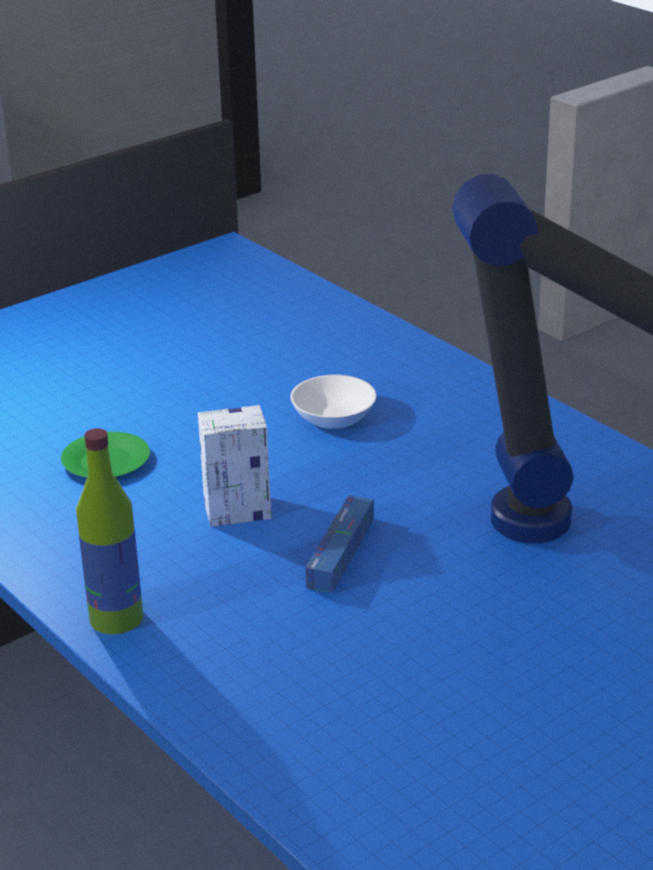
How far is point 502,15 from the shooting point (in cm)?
726.9

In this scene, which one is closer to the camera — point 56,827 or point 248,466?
point 248,466

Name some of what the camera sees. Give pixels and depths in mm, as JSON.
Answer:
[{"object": "bottle", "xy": [108, 544], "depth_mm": 2140}]

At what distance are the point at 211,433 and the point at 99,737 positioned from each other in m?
1.05

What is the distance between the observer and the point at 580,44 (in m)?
6.88

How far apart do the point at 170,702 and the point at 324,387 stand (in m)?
0.81

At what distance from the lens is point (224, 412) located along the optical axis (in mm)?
2407

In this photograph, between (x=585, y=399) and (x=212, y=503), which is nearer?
(x=212, y=503)

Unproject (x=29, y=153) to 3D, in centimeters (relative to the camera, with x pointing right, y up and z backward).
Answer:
(-93.2, 88.4, -503.0)

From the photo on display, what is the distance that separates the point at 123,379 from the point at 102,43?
82.55 inches

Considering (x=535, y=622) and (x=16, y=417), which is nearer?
(x=535, y=622)

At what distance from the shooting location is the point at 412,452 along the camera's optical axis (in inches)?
102.74

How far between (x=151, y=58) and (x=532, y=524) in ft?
9.29

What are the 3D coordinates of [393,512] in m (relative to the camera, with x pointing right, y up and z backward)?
(0.102, -0.119, -2.460)

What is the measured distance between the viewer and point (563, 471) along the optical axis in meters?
2.33

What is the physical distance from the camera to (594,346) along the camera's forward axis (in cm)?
453.5

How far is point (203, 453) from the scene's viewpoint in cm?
239.6

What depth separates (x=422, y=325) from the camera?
4666 mm
